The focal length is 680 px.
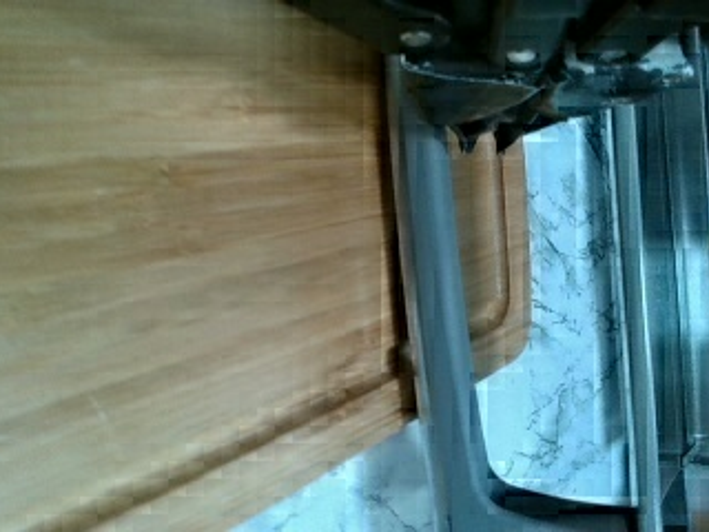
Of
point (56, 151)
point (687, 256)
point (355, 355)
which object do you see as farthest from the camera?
point (687, 256)

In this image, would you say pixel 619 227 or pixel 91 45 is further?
pixel 619 227

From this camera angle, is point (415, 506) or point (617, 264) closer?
point (415, 506)

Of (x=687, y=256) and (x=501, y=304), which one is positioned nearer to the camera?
(x=501, y=304)

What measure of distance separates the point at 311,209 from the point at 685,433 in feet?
0.779

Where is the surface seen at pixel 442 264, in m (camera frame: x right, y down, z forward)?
(0.023, 0.000, 0.182)

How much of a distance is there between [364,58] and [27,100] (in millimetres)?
94

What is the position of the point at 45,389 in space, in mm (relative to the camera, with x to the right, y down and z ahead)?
(-56, 22, 126)

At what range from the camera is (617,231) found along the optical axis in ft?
1.141

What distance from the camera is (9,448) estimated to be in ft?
0.397

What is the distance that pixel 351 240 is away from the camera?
18.3cm

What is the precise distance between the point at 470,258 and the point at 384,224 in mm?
44

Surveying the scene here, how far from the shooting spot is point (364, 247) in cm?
18.7

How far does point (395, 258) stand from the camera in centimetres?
19.6

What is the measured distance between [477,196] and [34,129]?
14.2 cm

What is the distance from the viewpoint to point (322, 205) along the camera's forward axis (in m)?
0.176

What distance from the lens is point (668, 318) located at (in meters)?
0.322

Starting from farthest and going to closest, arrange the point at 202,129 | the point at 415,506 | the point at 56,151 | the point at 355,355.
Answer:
the point at 415,506 > the point at 355,355 > the point at 202,129 > the point at 56,151

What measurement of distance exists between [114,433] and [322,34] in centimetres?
11.0

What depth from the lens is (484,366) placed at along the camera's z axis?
0.226m

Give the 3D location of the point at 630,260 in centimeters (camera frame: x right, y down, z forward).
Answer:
(13.7, -0.3, 33.8)

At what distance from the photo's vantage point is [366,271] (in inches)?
7.37

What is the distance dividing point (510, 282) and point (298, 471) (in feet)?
0.357
